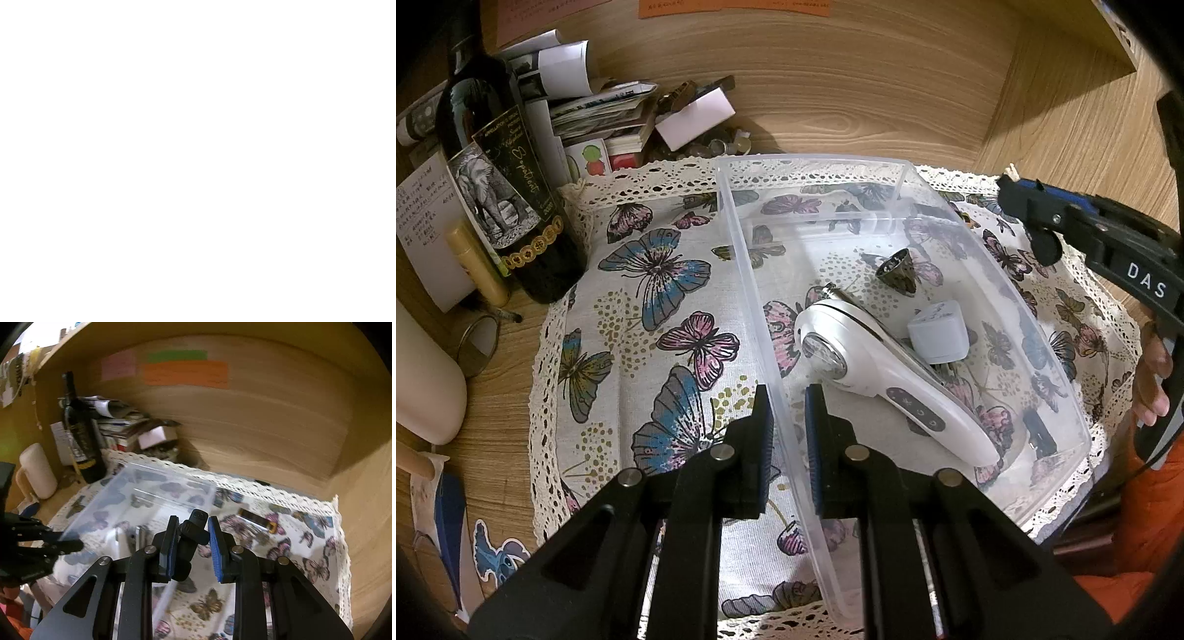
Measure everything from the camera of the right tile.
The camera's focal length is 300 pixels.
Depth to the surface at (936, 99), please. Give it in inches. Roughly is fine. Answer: Depth: 12 inches.
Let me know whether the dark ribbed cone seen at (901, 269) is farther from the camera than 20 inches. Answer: no
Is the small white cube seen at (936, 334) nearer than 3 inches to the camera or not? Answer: no
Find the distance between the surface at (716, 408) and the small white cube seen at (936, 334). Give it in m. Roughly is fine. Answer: The distance is about 0.14 metres.
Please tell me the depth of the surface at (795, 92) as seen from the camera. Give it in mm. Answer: Around 289 millimetres.
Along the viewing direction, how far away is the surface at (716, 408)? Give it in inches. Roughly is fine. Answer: It's 6 inches away.
